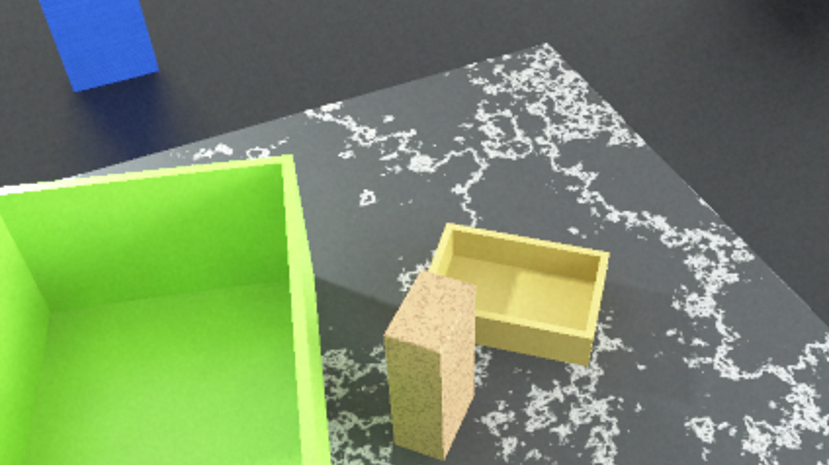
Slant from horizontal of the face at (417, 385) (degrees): 90°
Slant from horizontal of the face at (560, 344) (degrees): 90°
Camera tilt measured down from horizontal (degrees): 45°
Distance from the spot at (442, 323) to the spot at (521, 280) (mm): 186 mm
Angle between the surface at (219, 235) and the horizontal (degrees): 90°
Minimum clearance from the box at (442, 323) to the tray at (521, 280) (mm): 40 mm
